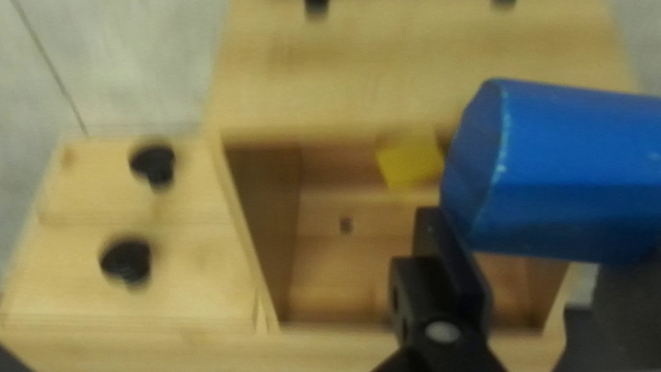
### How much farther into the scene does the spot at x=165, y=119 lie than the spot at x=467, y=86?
217 mm

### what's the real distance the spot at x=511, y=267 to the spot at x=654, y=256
260 mm

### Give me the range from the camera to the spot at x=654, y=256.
138 mm

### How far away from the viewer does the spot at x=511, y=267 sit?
392 mm

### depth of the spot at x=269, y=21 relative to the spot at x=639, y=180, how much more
150 mm

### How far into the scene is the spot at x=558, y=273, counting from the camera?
314 mm

